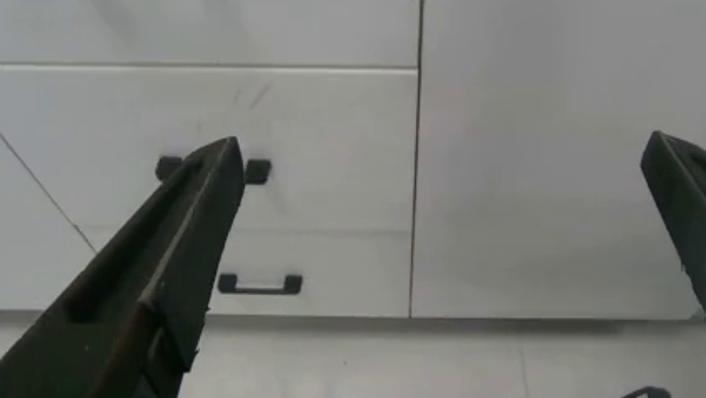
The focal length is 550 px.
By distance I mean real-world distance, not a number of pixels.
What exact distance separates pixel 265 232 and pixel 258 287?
0.406ft

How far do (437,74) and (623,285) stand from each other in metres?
0.423

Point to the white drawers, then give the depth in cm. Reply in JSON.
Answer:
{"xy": [192, 122], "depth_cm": 46.2}

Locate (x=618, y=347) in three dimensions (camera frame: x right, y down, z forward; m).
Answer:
(0.403, 0.226, 0.800)

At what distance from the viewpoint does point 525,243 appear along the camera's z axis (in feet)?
1.928

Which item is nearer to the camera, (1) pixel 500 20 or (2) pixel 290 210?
(1) pixel 500 20

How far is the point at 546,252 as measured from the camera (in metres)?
0.598

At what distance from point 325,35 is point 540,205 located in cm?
28.1

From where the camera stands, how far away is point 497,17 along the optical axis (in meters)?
0.363

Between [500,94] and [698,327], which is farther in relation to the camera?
[698,327]

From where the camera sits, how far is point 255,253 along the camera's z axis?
62.7 centimetres

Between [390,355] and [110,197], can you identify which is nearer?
[110,197]

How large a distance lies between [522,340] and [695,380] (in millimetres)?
259

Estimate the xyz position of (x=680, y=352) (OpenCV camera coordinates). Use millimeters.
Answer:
(497, 234, 789)

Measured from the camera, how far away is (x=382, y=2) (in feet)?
1.184

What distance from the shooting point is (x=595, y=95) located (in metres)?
0.413

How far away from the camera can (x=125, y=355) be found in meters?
0.079

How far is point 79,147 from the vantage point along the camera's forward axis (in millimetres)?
495
